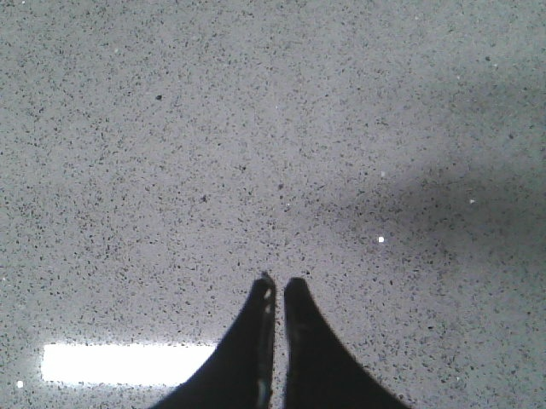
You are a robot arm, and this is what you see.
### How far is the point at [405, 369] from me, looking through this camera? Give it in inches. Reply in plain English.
The camera is 11.4 in from the point at [405, 369].

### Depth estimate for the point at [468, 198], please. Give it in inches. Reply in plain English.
I'd estimate 11.8 in.

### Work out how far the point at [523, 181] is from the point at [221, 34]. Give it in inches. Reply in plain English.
It's about 10.0 in.

